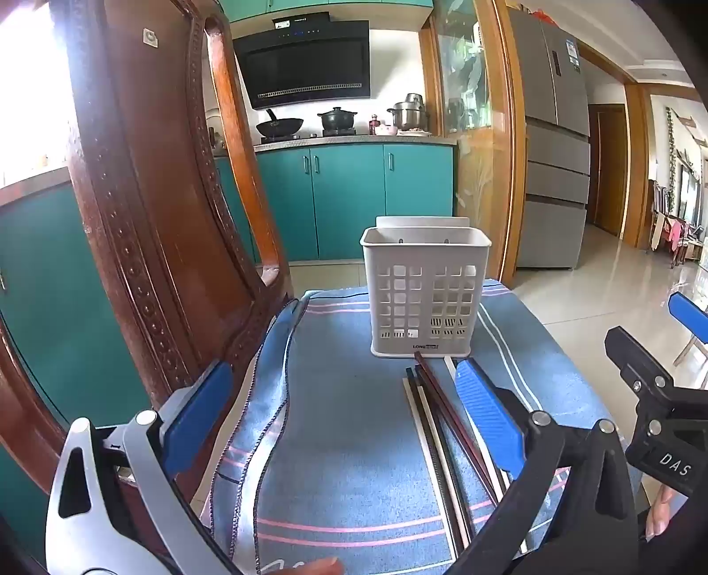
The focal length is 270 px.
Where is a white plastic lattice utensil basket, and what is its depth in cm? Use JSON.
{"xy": [424, 274], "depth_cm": 29.3}
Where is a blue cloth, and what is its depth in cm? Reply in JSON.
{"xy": [340, 482], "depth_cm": 20.1}
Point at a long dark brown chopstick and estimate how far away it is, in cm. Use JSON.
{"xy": [431, 384], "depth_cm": 29.7}
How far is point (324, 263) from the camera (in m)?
1.758
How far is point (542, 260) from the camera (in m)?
1.504
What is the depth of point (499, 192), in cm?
100.3
